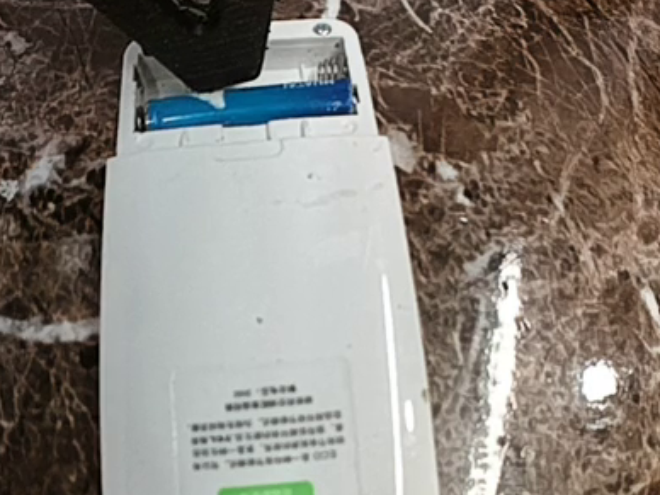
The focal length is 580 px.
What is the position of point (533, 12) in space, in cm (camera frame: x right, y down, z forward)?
(5.8, -6.7, 15.1)

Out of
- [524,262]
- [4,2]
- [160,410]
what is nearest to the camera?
[160,410]

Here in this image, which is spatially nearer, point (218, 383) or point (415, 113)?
point (218, 383)

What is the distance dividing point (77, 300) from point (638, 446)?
121mm

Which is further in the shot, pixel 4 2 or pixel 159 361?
pixel 4 2

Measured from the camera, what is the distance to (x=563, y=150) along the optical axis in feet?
0.435

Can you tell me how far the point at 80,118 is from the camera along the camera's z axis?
128mm

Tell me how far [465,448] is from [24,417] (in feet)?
0.284

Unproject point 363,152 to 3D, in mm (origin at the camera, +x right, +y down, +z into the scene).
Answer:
(6, -18, 108)

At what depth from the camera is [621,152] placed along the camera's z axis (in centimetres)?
13.4

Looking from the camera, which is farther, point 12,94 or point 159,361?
point 12,94

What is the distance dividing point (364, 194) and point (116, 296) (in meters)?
0.047

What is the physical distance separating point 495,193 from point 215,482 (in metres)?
0.084

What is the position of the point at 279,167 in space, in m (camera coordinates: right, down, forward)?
(-0.009, -0.015, 0.106)

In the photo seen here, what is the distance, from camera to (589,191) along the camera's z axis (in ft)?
0.423

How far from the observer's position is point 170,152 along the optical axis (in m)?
0.106

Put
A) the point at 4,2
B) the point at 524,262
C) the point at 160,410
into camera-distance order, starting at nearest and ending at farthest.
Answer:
the point at 160,410, the point at 524,262, the point at 4,2

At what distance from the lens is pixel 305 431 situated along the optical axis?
0.087m

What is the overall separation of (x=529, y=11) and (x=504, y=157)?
5.3 centimetres

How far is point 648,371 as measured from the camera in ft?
0.370

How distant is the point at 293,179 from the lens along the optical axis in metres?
0.105

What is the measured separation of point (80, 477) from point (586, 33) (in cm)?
16.8

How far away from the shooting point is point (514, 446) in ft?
0.345
